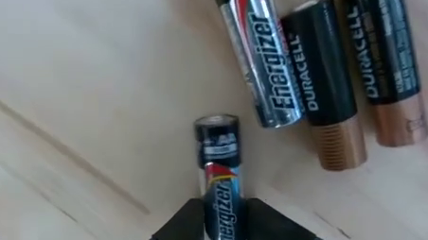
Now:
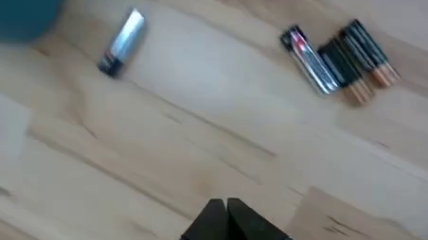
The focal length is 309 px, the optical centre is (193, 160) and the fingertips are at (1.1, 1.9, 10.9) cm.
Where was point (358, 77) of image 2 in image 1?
[350, 112]
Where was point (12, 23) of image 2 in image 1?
out of view
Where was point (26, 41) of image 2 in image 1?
out of view
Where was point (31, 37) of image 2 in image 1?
out of view
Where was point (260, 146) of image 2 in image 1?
[120, 188]
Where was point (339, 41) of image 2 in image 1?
[338, 9]
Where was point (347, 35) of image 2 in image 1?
[357, 4]
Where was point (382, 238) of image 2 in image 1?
out of view
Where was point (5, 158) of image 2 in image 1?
out of view
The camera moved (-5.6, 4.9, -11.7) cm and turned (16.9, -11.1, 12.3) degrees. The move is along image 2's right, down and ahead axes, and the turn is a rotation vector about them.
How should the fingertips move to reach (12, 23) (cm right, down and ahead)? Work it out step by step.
In image 1: out of view, so can't triangulate
Depth by eye ≈ 19.3 cm
Right of the camera ≈ -11.5 cm
Down from the camera ≈ -8.7 cm
From the fingertips = (right, down, depth) - fingertips = (-11.5, -8.7, 19.3) - (1.1, 1.9, 10.9) = (-12.6, -10.6, 8.4) cm
Would closing now pinch that exact spot? no
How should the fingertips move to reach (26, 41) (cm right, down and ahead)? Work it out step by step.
In image 1: out of view, so can't triangulate
Depth by eye ≈ 22.2 cm
Right of the camera ≈ -12.2 cm
Down from the camera ≈ -8.7 cm
From the fingertips = (right, down, depth) - fingertips = (-12.2, -8.7, 22.2) - (1.1, 1.9, 10.9) = (-13.3, -10.6, 11.3) cm
Would closing now pinch that exact spot? no
